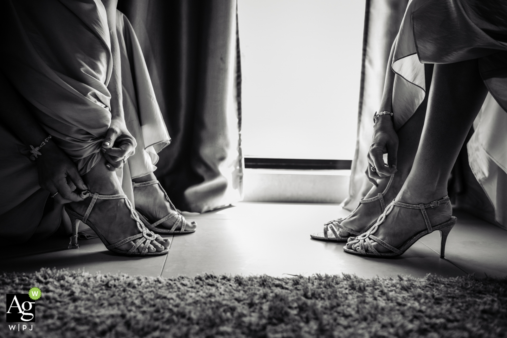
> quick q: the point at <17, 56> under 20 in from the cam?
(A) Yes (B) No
(B) No
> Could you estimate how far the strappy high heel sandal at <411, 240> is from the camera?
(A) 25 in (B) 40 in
(B) 40 in
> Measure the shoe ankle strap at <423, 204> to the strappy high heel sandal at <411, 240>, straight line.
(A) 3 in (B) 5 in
(A) 3 in
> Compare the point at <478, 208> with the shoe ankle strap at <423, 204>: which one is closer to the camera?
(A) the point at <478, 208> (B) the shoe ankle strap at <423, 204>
(B) the shoe ankle strap at <423, 204>
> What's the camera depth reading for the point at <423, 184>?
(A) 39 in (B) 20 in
(A) 39 in
